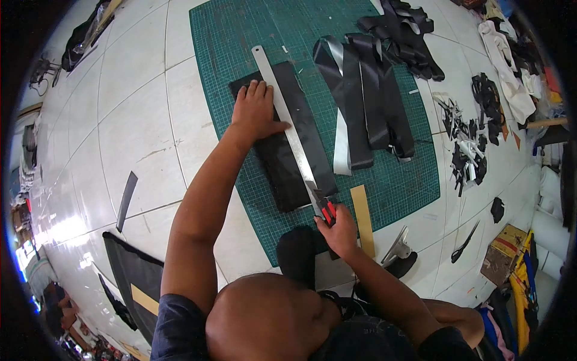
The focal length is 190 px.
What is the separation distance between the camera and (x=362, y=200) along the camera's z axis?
1.527 ft

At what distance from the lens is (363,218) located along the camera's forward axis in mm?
476

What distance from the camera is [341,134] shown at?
434 mm

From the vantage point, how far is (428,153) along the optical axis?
0.46 m

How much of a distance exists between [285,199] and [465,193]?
0.71m

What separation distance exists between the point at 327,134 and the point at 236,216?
0.31m

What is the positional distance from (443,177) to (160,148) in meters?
0.91

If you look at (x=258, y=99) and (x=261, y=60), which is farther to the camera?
(x=261, y=60)

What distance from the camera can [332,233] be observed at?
0.42 m

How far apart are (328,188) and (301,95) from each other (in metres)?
0.24

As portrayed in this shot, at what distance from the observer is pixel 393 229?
49.4 cm

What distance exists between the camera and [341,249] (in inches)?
15.65

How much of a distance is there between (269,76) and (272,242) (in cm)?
43.0

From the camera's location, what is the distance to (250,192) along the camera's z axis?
1.495 feet

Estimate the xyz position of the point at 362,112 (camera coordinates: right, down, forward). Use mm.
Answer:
(176, -186, 421)

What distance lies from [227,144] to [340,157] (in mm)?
276

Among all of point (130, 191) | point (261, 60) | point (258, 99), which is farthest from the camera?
point (130, 191)

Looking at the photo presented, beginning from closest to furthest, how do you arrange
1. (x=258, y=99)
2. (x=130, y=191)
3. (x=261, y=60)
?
(x=258, y=99), (x=261, y=60), (x=130, y=191)

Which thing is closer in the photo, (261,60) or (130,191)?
(261,60)

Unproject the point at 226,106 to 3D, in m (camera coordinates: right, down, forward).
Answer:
(-0.166, -0.197, 0.413)

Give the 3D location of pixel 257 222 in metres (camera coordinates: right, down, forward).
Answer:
(-0.092, 0.098, 0.470)

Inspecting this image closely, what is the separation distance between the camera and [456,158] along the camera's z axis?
46.6cm
